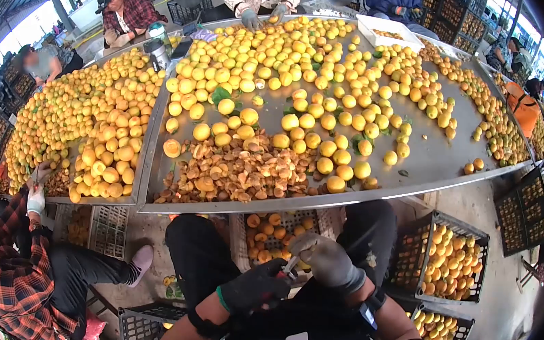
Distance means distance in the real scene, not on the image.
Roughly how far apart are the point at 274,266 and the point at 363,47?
107.9 centimetres

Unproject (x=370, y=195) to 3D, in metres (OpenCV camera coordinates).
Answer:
(0.251, 0.065, 0.489)

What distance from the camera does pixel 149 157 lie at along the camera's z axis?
53.8 cm

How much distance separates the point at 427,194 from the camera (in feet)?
2.986

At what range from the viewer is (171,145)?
555 millimetres

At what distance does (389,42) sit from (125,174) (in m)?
1.286

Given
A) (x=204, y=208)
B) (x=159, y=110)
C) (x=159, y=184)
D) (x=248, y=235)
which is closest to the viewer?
(x=204, y=208)

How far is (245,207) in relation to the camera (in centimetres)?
48.3

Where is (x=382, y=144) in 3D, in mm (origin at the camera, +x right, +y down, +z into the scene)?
(360, -83, 612)

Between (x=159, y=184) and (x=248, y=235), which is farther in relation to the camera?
(x=248, y=235)

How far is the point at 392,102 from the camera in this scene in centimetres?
71.1

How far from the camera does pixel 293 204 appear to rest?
0.490 metres

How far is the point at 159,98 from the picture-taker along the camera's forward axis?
63.9cm

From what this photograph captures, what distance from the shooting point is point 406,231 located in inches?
31.60

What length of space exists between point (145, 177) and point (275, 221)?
55.7cm

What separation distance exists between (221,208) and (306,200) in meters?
0.202

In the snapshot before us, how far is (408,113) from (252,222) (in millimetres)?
783

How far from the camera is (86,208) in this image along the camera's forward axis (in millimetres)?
679

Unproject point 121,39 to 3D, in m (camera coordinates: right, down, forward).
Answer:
(-0.874, -0.787, 0.820)

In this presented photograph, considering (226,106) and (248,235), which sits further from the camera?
(248,235)

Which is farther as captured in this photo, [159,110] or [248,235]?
[248,235]

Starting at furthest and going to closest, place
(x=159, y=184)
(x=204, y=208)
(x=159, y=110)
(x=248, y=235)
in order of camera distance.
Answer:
1. (x=248, y=235)
2. (x=159, y=110)
3. (x=159, y=184)
4. (x=204, y=208)

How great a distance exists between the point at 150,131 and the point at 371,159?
700 millimetres
